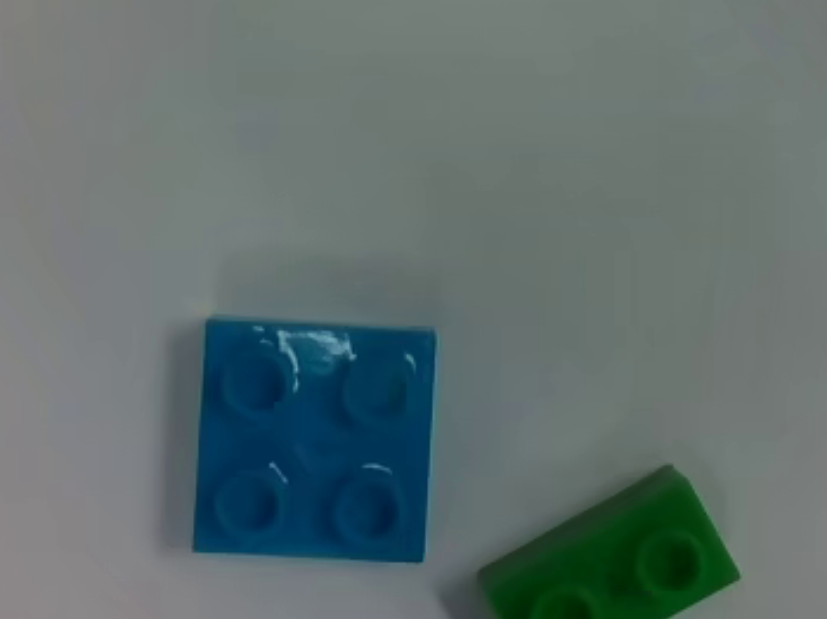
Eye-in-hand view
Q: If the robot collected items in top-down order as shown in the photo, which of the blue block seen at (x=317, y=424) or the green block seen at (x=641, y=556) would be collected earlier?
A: The blue block
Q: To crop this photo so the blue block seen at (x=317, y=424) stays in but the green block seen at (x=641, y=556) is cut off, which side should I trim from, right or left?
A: Right
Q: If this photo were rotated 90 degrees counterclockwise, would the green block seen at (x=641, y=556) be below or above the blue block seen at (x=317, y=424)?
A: Above
